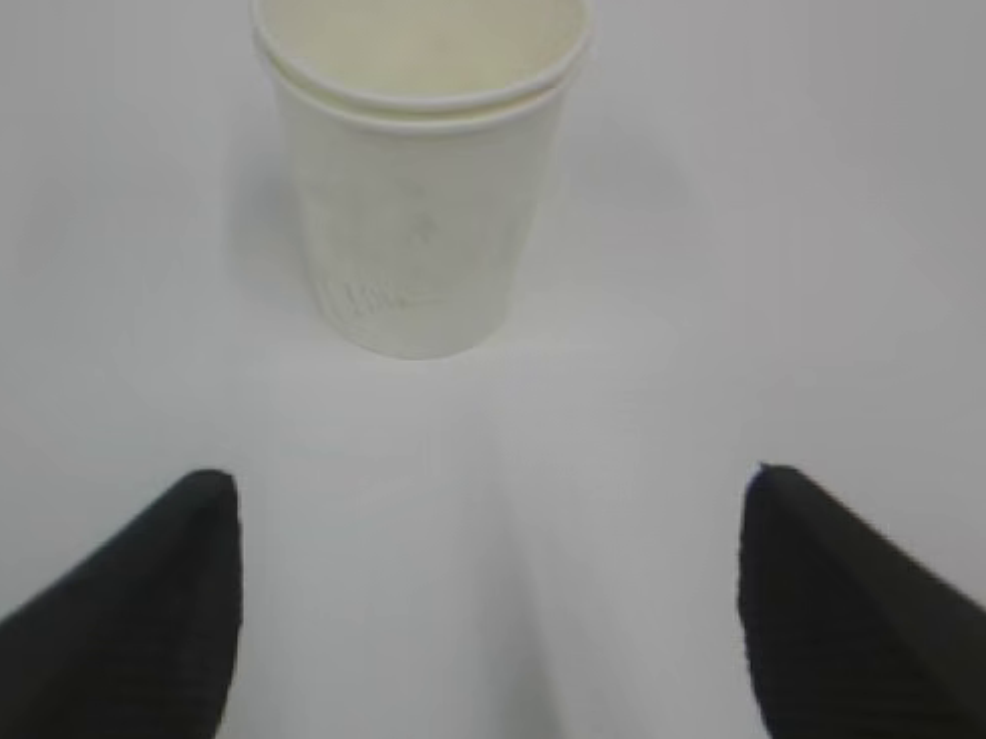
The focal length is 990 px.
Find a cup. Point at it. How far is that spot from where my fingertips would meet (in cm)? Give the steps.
Where the fingertips would meet: pixel (491, 542), depth ~ 12.0 cm
Cup: pixel (421, 37), depth ~ 25.1 cm
Forward = object depth - fingertip depth = 25.1 - 12.0 = 13.1 cm
Right of the fingertips ~ -1.5 cm
Down from the fingertips ~ -9.4 cm
Total distance = sqrt(forward**2 + right**2 + down**2) = sqrt(13.1**2 + (-1.5)**2 + (-9.4)**2) = 16.2 cm
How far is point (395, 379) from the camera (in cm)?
25.1
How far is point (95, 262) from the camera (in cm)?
27.1
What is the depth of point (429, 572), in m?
0.215
